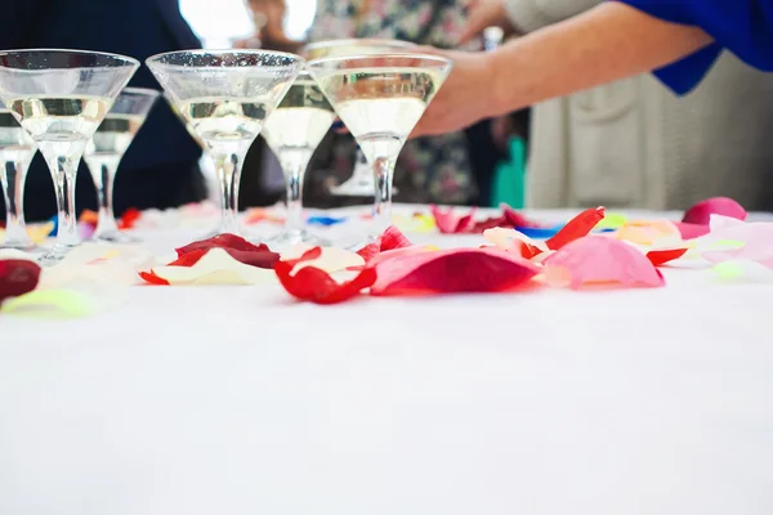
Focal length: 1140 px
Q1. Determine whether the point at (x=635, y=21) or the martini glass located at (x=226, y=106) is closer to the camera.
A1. martini glass located at (x=226, y=106)

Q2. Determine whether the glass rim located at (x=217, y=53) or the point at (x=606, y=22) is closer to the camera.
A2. glass rim located at (x=217, y=53)

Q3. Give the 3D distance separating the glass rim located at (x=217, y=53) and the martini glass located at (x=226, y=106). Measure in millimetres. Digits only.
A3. 42

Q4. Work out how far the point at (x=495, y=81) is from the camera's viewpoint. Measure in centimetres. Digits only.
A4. 117.5

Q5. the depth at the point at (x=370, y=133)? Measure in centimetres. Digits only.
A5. 85.2

